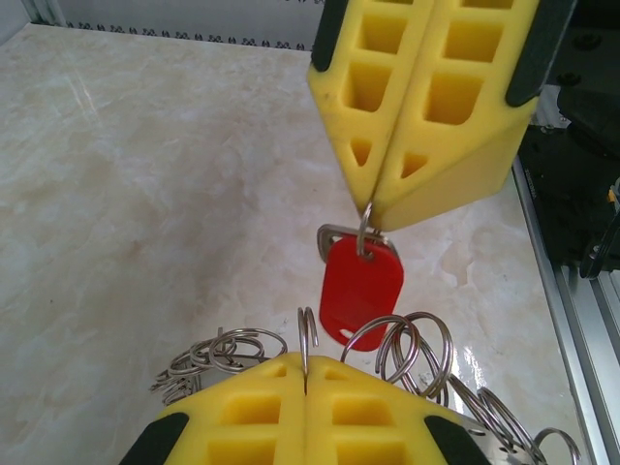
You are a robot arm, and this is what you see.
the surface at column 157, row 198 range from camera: 38 centimeters
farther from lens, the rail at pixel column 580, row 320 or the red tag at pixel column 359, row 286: The rail
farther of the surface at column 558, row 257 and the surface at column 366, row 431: The surface at column 558, row 257
